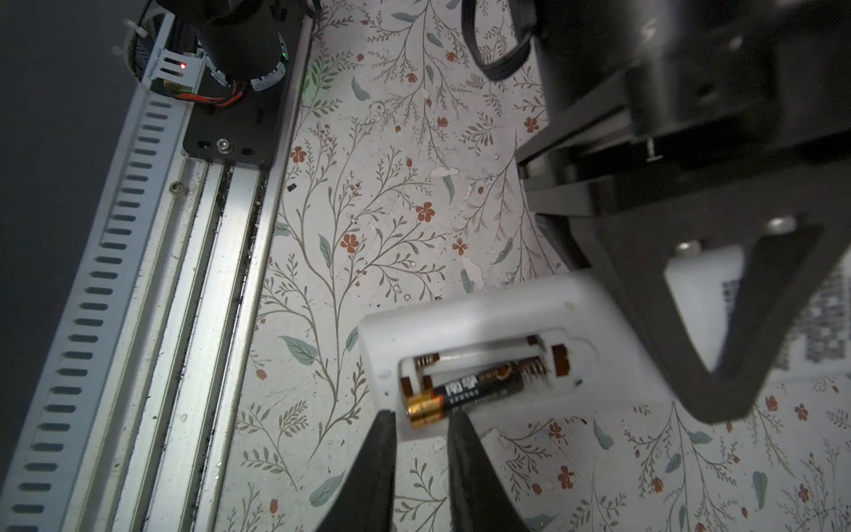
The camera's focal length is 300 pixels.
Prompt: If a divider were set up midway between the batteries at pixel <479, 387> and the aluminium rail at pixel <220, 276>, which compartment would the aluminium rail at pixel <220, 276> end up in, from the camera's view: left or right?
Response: left

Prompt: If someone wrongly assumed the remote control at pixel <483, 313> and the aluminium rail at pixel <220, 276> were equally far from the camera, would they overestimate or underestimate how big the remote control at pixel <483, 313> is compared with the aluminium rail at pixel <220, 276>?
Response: overestimate

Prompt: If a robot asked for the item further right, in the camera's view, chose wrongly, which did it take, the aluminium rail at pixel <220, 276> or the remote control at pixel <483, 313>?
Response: the aluminium rail

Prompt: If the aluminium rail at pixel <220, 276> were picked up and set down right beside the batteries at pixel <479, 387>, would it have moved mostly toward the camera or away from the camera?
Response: toward the camera

